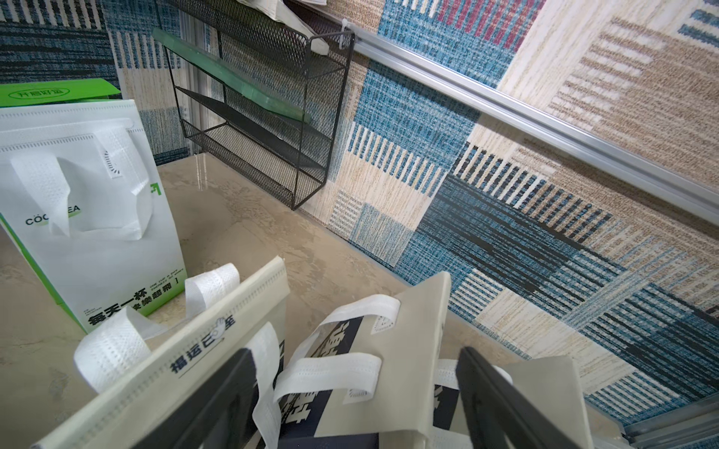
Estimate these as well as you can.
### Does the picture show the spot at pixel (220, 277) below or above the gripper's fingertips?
above

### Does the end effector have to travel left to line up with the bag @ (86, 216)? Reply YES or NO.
YES

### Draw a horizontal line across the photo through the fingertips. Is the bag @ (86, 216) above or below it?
above

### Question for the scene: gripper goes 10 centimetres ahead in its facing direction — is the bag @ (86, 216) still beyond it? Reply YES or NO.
YES

